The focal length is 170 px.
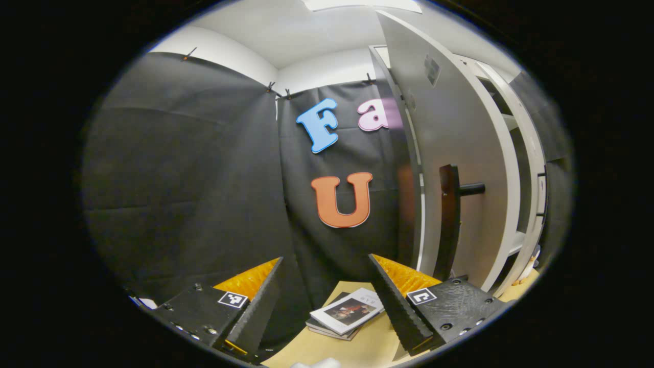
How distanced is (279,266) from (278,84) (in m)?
1.747

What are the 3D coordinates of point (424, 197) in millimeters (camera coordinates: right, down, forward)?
(210, 26, 303)

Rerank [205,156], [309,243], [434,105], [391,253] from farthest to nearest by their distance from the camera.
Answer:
[309,243] → [391,253] → [205,156] → [434,105]

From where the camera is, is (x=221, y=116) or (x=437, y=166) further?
(x=221, y=116)

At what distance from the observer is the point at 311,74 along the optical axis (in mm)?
1175

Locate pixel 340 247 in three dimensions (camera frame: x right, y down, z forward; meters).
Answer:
(0.075, 0.387, 0.844)

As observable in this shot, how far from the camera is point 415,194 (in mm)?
289

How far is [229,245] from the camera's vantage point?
556 mm

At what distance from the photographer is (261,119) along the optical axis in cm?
74.9

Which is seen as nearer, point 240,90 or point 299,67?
point 240,90

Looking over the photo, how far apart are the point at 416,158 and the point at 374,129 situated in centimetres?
57.4

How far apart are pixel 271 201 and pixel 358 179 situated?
46.4 centimetres

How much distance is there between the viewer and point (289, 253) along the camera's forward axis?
2.785 ft

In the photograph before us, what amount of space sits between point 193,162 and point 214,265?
0.467 metres

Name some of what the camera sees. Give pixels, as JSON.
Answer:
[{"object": "pale wooden tabletop", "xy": [353, 350]}]

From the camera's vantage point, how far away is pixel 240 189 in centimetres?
64.3

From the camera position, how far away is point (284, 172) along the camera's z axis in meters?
0.879

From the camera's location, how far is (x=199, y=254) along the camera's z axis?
430 mm
